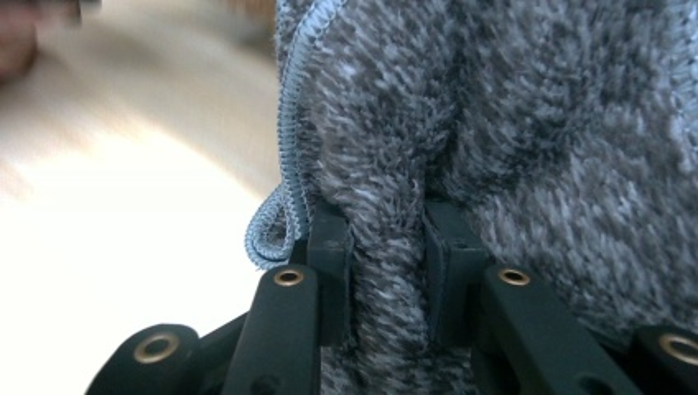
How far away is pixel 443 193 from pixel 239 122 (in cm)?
10.5

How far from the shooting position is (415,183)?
8.8 centimetres

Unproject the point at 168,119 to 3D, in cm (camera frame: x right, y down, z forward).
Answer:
(-8.2, -3.6, 16.3)

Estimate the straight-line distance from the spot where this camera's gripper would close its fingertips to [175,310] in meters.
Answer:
0.086

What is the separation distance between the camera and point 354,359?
8.7 centimetres

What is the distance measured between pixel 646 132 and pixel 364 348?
3.05 inches

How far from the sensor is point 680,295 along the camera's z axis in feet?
0.242

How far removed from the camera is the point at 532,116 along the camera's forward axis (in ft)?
0.261

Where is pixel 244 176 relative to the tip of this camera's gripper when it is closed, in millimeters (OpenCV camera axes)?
(-53, -15, 41)

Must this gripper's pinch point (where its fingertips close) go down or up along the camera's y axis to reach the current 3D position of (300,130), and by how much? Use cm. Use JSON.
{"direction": "up", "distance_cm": 2.3}

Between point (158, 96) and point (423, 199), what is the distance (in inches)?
5.52

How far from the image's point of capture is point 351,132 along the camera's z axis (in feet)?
0.271

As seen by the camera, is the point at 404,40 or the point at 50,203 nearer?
the point at 404,40

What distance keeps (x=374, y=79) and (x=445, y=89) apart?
18mm

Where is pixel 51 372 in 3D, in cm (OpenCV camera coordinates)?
(-10.6, 6.3, 12.7)

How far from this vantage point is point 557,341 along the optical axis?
0.054 meters

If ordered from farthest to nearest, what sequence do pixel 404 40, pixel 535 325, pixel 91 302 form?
pixel 91 302, pixel 404 40, pixel 535 325

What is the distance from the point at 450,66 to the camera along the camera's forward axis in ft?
0.270

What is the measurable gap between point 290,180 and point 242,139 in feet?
0.246

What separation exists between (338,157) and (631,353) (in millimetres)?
67

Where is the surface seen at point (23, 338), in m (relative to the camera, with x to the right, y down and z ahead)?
(-0.120, 0.052, 0.132)

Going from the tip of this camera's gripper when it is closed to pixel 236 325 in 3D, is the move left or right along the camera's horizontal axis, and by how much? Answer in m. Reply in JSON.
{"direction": "left", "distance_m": 0.031}

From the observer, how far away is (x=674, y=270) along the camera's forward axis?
0.074 metres

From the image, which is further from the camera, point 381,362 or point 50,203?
point 50,203

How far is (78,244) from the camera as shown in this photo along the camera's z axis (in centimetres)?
14.4

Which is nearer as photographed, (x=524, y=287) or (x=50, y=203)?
(x=524, y=287)

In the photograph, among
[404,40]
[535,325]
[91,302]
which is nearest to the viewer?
[535,325]
